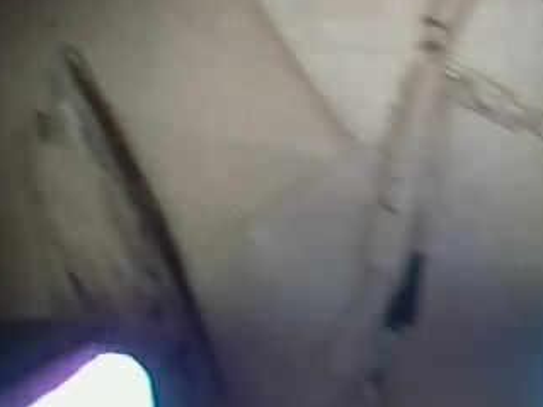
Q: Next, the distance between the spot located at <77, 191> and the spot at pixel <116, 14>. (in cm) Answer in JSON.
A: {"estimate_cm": 3.5}
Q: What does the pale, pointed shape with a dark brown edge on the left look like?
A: A tapered, leaf-like or blade-like shape; unclear what it is
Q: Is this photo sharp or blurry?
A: The photo is blurry, with soft edges and little fine detail.
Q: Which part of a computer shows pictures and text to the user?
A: The monitor, or screen
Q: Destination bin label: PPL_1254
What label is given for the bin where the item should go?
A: The destination bin label is PPL_1254.
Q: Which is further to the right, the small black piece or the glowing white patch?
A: The small black piece
